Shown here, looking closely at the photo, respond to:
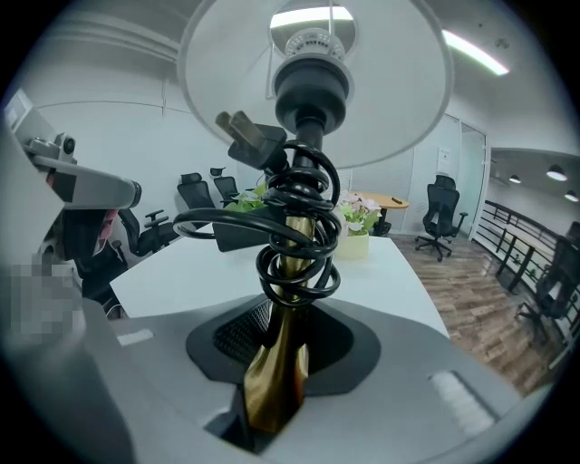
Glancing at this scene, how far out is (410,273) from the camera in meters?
0.311

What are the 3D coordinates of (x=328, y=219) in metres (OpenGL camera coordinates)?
(0.025, 0.005, -0.084)

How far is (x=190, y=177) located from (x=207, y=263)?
1.963 metres

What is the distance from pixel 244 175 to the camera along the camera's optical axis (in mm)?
2525

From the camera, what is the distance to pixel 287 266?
0.084 m

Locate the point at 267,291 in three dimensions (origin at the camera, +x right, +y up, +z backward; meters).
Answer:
(-0.014, -0.041, -0.085)

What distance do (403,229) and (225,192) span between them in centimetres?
320.7

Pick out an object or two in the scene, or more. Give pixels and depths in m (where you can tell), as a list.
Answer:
- brass stem (282, 354): 0.079 m
- wound cord (304, 248)

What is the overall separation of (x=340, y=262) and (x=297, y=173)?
1.197 ft

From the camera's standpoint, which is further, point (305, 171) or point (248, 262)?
point (248, 262)

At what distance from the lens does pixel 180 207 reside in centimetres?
168.7

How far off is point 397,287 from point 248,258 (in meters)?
0.418

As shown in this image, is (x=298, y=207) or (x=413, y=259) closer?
(x=298, y=207)

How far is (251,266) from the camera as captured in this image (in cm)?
37.1

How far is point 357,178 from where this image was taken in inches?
77.20

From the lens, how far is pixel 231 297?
0.269 metres

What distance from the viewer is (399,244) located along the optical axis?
181.4cm

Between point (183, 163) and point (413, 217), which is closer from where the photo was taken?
point (183, 163)
